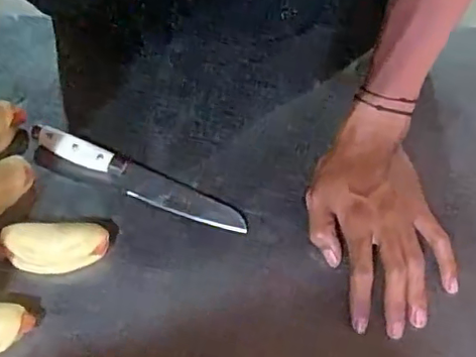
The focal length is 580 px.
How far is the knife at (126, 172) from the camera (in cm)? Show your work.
Edges: (31, 139), (248, 230)
Actual size parallel to the image plane: about 21.3 cm
Size in pixels = sqrt((248 - 31)^2 + (230 - 139)^2) = 235 px
Depth = focal length * actual size / size in pixels = 580 * 21.3 / 235 = 52.6 cm
